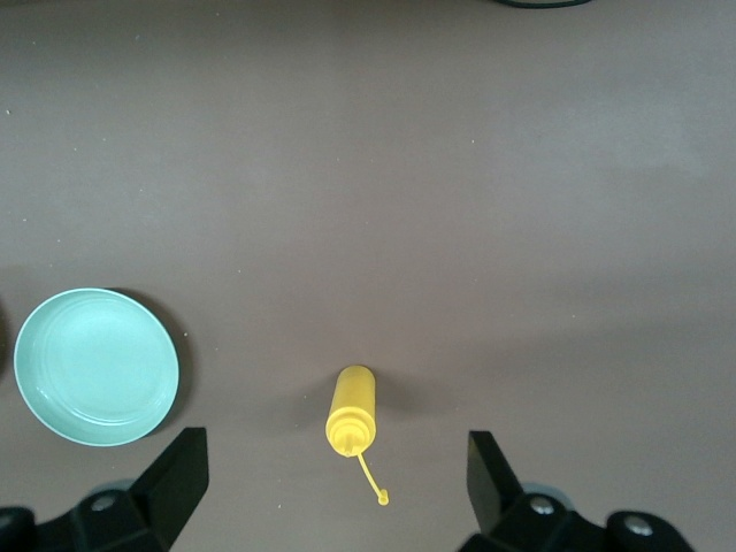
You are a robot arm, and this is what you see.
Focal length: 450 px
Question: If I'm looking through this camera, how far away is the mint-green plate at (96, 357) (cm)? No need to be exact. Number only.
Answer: 55

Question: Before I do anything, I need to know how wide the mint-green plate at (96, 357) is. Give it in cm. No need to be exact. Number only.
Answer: 20

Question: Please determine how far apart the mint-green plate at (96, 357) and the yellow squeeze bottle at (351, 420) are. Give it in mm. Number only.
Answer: 356

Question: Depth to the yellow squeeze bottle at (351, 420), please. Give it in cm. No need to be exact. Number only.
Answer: 41

